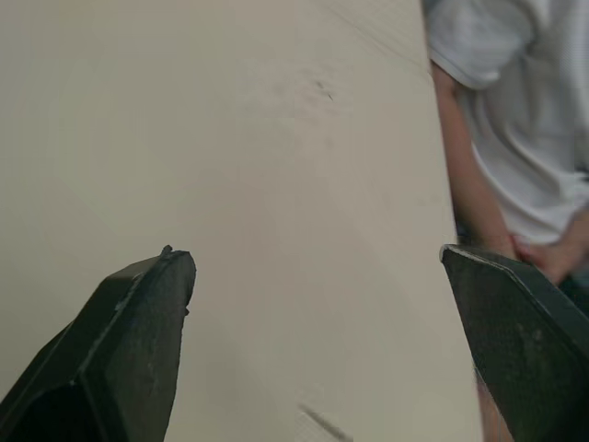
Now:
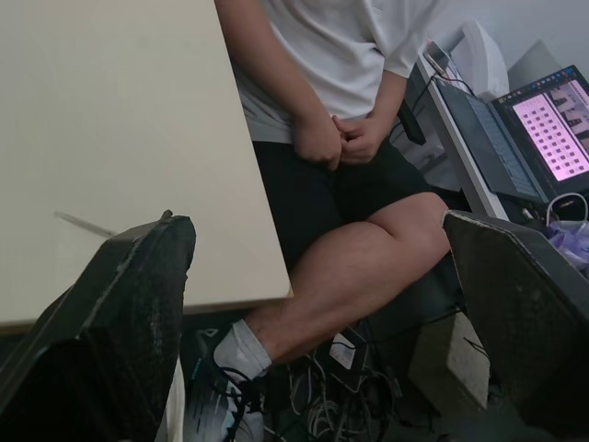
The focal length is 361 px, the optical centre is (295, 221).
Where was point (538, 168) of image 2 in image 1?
out of view
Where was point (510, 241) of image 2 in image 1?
on the gripper
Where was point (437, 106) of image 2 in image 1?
out of view
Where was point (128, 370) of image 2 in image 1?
on the gripper
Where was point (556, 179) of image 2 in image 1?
out of view
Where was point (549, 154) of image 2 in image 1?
out of view
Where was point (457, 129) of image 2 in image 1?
out of view
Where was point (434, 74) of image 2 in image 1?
out of view
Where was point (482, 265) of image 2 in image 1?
on the gripper
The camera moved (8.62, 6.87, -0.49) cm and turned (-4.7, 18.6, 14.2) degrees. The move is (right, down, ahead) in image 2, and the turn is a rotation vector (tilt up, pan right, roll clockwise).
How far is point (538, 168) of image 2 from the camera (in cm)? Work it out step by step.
In image 1: out of view, so can't triangulate
Estimated depth ≈ 102.7 cm
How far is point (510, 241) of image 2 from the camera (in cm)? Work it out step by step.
In image 1: it moves with the camera, so can't triangulate
Estimated depth ≈ 7.3 cm
